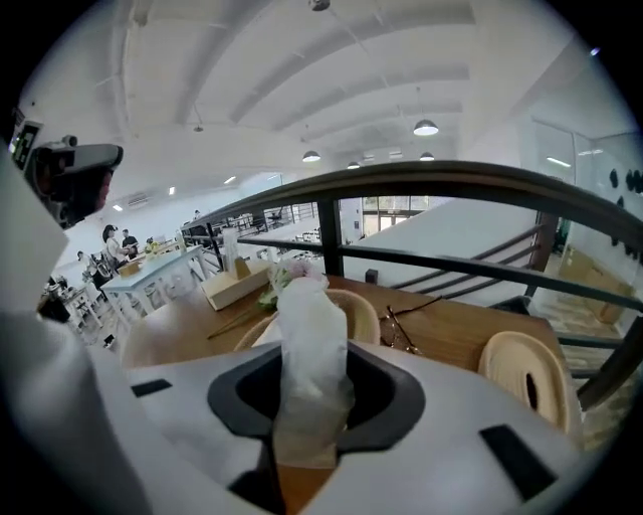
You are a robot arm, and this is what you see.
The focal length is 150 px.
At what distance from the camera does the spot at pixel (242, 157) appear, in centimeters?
355.5 cm.
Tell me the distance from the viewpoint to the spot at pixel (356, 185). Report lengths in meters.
0.360 m.
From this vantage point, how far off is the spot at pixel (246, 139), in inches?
132.8 in.
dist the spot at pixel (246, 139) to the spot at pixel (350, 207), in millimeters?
5678 mm.
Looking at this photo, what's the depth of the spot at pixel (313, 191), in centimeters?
42.6 cm.
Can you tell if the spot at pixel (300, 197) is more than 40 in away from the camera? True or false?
False.
